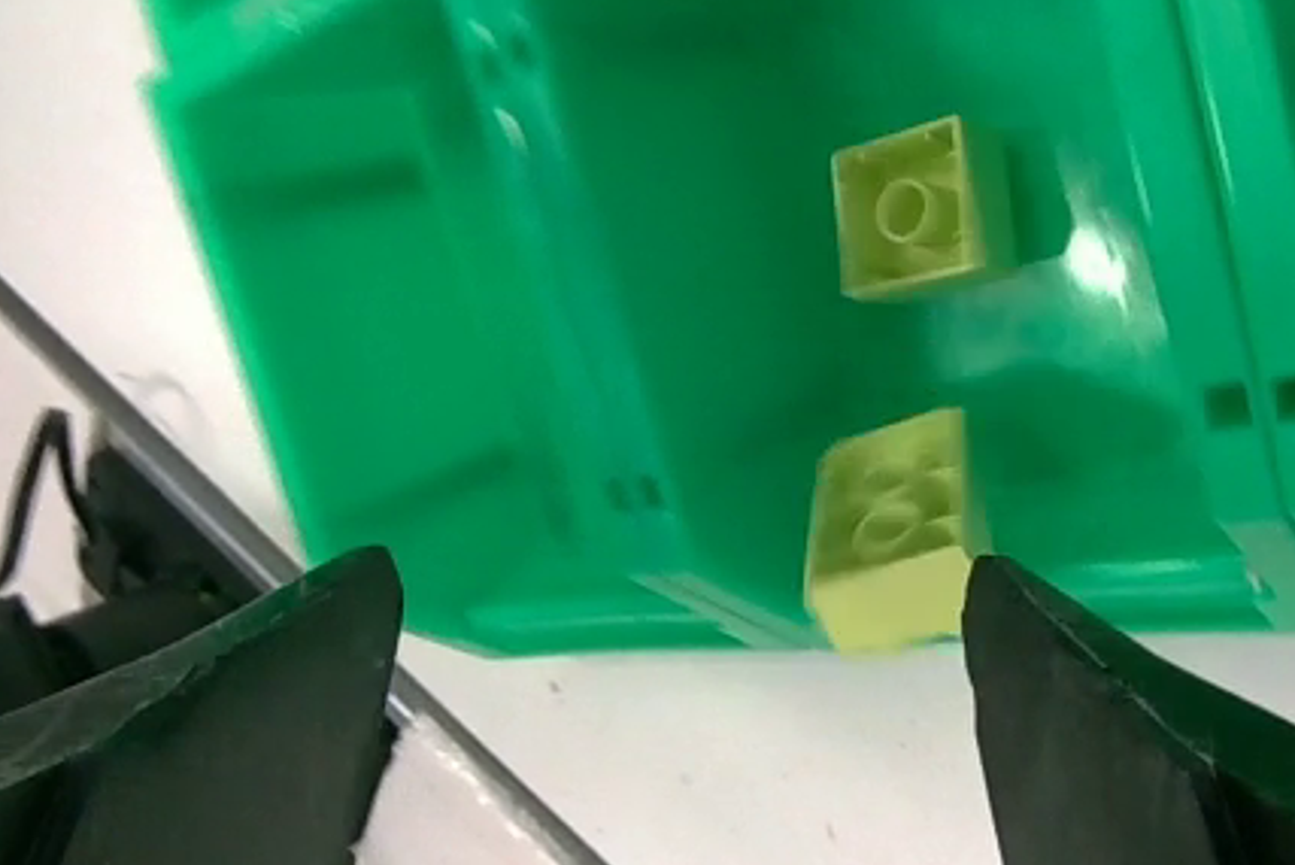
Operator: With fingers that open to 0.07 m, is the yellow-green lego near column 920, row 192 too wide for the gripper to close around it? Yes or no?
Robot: No.
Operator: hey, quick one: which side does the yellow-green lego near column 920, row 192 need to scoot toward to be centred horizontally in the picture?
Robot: Left.
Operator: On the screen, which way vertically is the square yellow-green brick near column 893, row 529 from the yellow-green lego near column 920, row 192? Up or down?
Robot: Down.
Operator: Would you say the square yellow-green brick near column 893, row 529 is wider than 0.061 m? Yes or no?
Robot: No.
